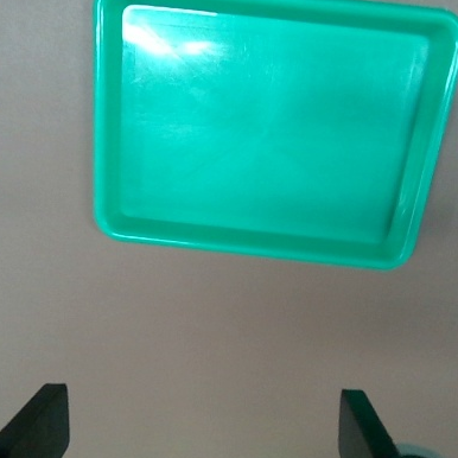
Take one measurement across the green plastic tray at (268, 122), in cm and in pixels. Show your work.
True size ≈ 33.6 cm
Edge pixels: (94, 105), (440, 142)
Size in the image = sqrt((440 - 94)^2 + (142 - 105)^2) = 348 px
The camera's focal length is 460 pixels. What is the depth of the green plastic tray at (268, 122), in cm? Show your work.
Depth = focal length * true size / size in the image = 460 * 33.6 / 348 = 44.4 cm
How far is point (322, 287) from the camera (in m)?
0.530
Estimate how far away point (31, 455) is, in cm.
12.3
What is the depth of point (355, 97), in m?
0.453
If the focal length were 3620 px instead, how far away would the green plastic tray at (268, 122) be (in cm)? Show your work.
Depth = focal length * true size / size in the image = 3620 * 33.6 / 348 = 349.5 cm
